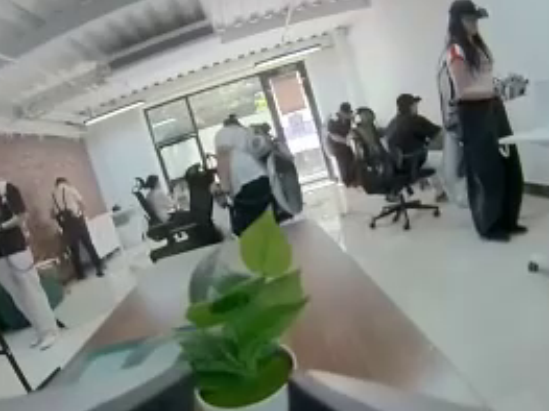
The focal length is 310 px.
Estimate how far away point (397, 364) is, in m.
0.323
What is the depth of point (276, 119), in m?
4.978
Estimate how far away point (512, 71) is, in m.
2.264
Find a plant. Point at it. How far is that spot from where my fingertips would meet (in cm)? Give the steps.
Where the fingertips would meet: at (225, 356), depth ≈ 10.7 cm
Plant: at (239, 316), depth ≈ 23.5 cm
Forward = object depth - fingertip depth = 23.5 - 10.7 = 12.8 cm
Right of the fingertips ≈ 0.2 cm
Down from the fingertips ≈ 3.0 cm
Straight-line distance = √(forward² + right² + down²) = √(12.8² + 0.2² + 3.0²) = 13.1 cm
